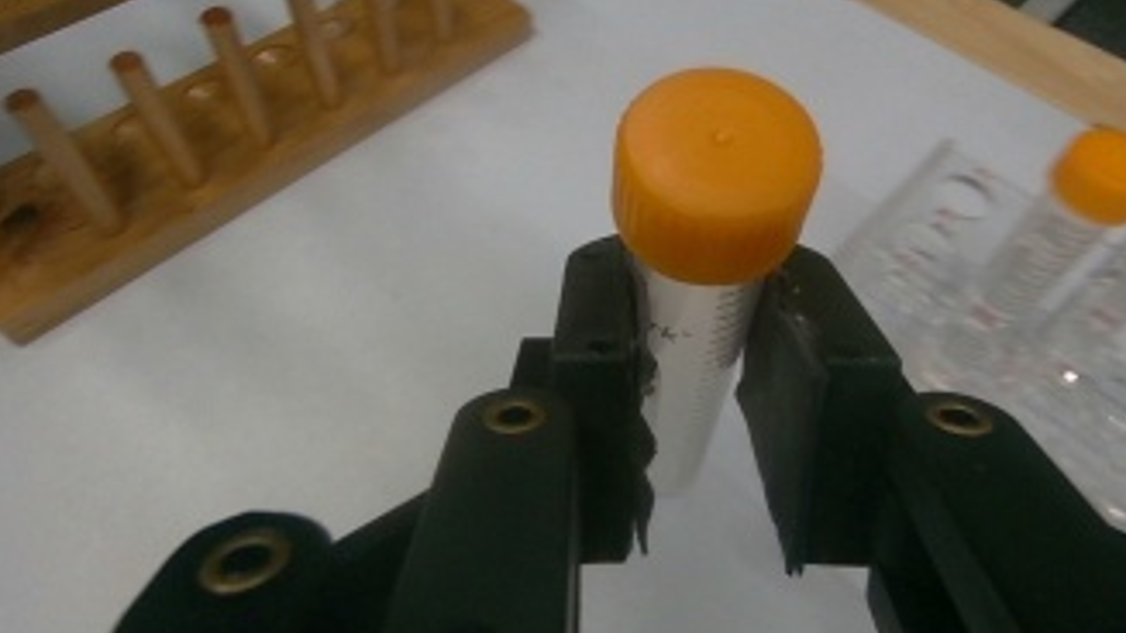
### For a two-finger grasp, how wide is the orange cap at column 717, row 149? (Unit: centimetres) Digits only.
1.6

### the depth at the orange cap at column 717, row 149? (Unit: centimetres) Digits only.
6.0

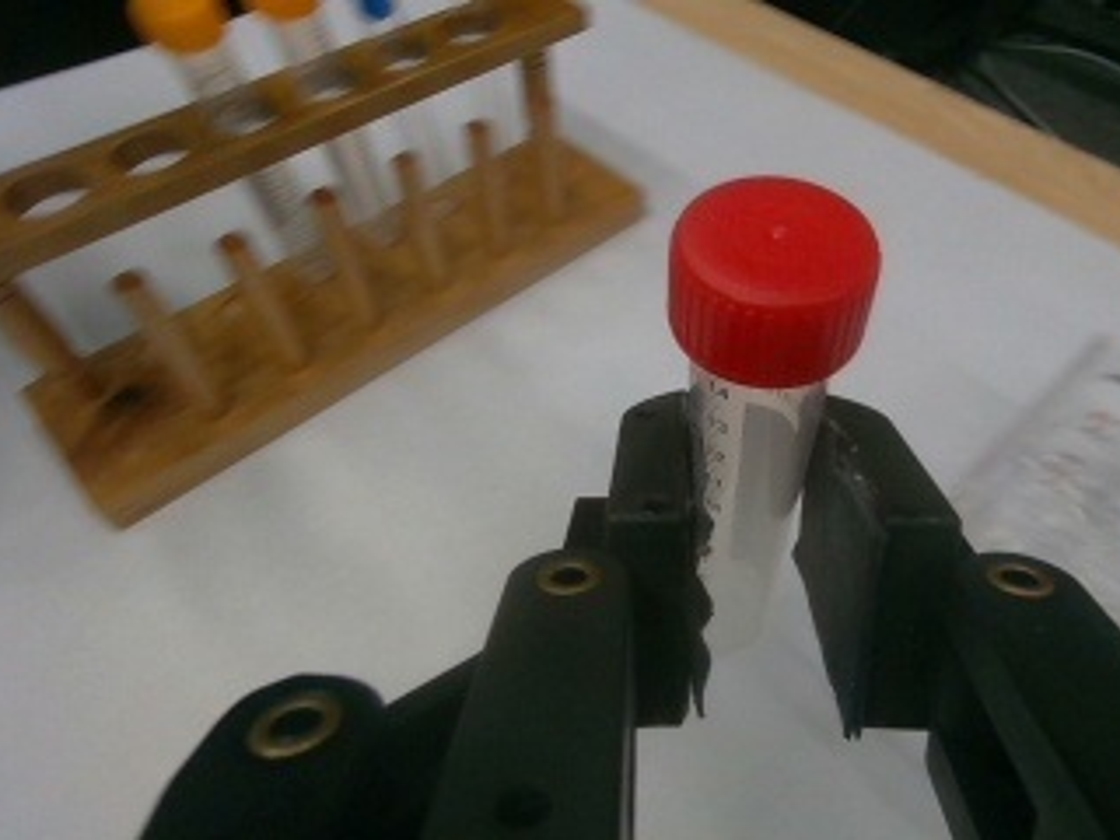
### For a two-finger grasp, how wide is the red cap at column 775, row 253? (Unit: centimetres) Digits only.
1.6

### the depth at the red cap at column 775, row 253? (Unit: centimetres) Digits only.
6.0

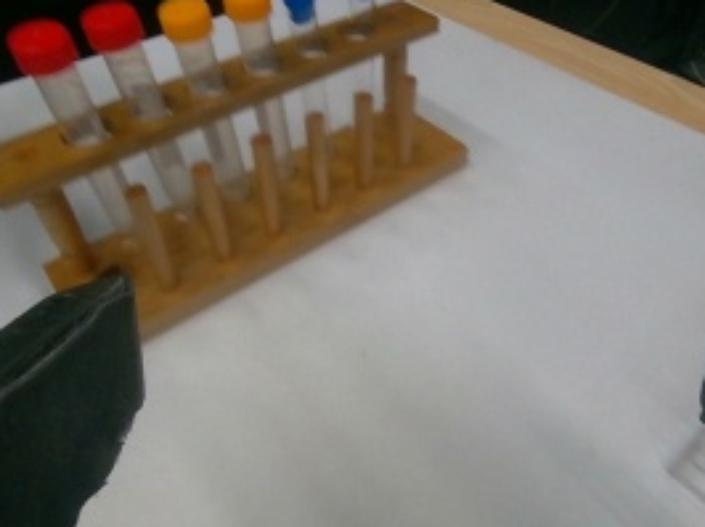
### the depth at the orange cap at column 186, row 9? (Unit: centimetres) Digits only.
23.7

